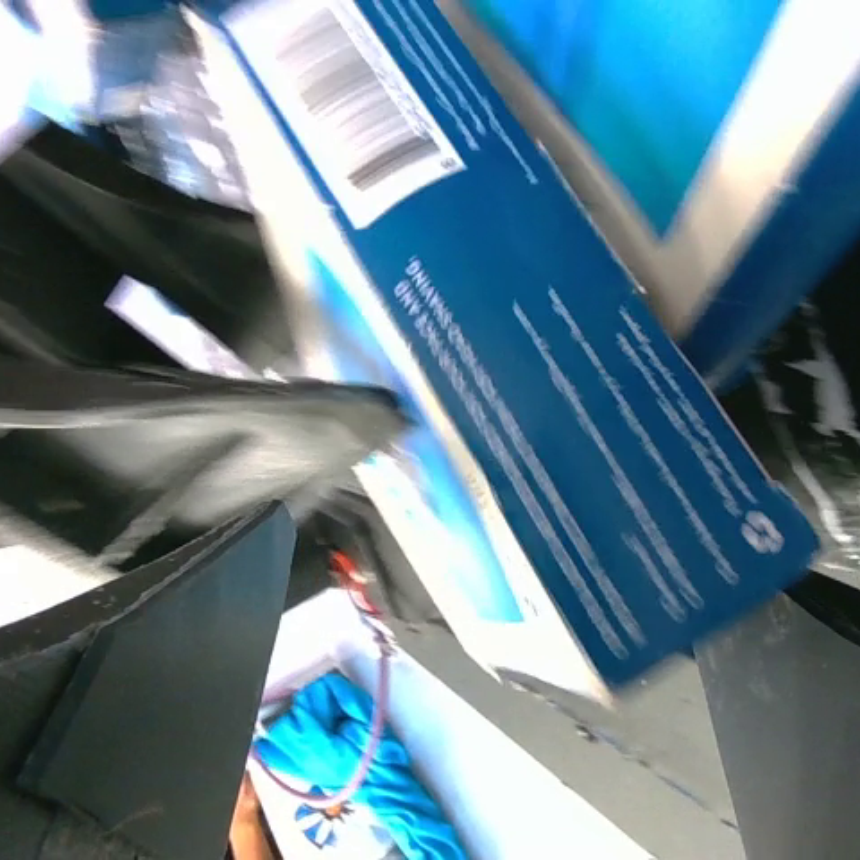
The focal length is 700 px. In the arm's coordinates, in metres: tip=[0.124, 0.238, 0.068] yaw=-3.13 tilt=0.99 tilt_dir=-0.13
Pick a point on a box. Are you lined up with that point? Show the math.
Box: at (577, 506)
Spot straight below the gripper: (662, 430)
Error right in the image ≈ 0.037 m (as if seen from straight overhead; perspective puts the point's pixel left of the landing spot)
Error up in the image ≈ 0.046 m (as if seen from straight overhead; perspective puts the point's pixel below the landing spot)
Image right, in the arm's axes = (cos(yaw), sin(yaw)) = (cos(-3.13), sin(-3.13)) = (-1.000, -0.012)
Image up, in the arm's axes = (-sin(yaw), cos(yaw)) = (0.012, -1.000)
Move = error right · image right + error up · image up = 0.037 · (-1.000, -0.012) + 0.046 · (0.012, -1.000) = (-0.036, -0.046) m
Goal = tip + move = (0.124, 0.238) + (-0.036, -0.046) = (0.088, 0.192) m
Distance to move = √((-0.036)² + (-0.046)²) = 0.058 m
Lined up (within 0.02 m)? 0.058 ≥ 0.02, so no
